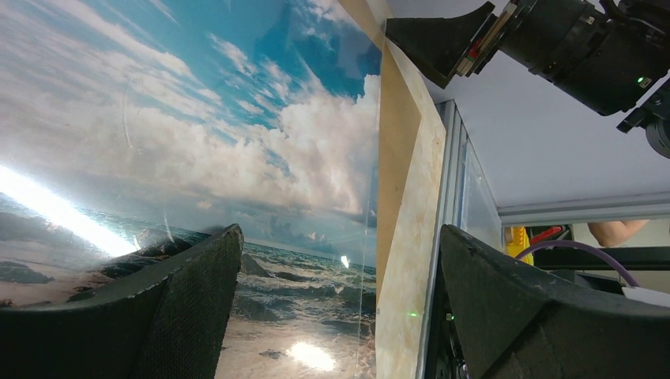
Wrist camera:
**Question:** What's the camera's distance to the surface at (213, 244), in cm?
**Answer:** 11.8 cm.

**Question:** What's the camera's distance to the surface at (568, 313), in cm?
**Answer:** 6.5 cm.

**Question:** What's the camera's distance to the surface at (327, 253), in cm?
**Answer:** 20.8 cm.

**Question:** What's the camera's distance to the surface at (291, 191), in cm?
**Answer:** 18.8 cm.

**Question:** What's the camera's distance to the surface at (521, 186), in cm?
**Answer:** 62.2 cm.

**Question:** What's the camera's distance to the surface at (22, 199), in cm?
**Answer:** 9.5 cm.

